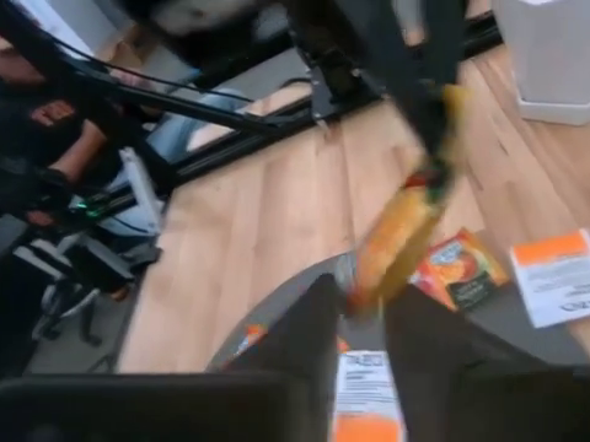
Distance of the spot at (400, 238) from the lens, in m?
0.095
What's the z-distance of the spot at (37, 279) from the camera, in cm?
219.4
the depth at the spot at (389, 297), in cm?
9.4
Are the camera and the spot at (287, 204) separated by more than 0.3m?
Yes
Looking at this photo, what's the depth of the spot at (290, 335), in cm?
6.9
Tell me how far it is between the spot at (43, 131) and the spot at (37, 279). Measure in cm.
116.1
